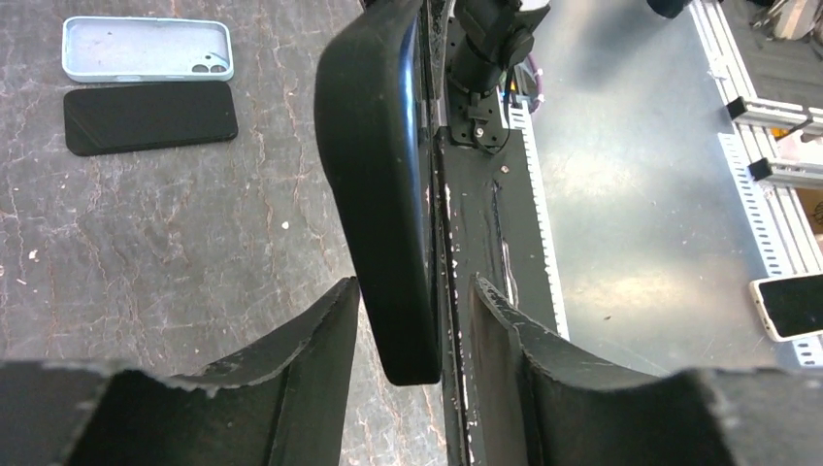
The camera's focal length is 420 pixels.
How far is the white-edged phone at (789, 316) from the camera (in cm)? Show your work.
Actual size ≈ 8.3 cm
Edges: (786, 278), (792, 340)
Size in the image = √((792 - 786)² + (340 - 278)²) = 62 px
Distance = focal length × actual size / size in the image = 420 × 8.3 / 62 = 56.2 cm
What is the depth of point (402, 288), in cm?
7.5
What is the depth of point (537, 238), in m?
0.49
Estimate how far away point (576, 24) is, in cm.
65.2
